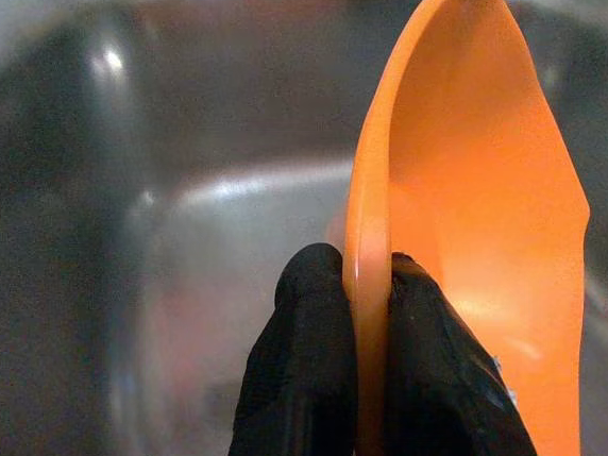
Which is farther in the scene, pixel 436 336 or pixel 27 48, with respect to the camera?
pixel 27 48

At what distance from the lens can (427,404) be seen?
0.058 m

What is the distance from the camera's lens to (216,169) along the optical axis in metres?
0.315

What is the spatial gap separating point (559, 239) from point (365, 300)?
16.5cm

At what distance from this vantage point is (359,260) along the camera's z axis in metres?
0.072

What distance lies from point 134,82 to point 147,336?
14.7 cm

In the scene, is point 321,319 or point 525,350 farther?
point 525,350

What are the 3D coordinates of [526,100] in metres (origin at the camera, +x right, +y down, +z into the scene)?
(0.089, -0.051, 0.167)

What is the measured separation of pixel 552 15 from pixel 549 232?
0.187 m

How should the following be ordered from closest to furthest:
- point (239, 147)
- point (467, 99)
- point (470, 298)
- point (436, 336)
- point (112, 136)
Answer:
point (436, 336), point (467, 99), point (470, 298), point (112, 136), point (239, 147)

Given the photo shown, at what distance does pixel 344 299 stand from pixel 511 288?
0.149m

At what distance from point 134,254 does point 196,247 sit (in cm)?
4.2

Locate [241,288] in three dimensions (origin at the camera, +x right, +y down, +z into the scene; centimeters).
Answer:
(-4.2, 4.1, 29.4)

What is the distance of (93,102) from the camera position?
0.228 metres

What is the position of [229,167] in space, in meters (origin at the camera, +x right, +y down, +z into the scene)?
(-0.055, -0.044, 0.319)

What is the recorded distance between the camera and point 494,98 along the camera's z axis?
6.37 inches

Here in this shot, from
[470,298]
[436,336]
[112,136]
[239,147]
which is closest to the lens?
[436,336]

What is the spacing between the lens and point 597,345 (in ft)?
0.935

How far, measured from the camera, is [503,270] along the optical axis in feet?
0.621

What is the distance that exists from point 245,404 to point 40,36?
23.1cm

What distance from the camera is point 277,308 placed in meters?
0.070

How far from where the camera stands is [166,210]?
29.9cm
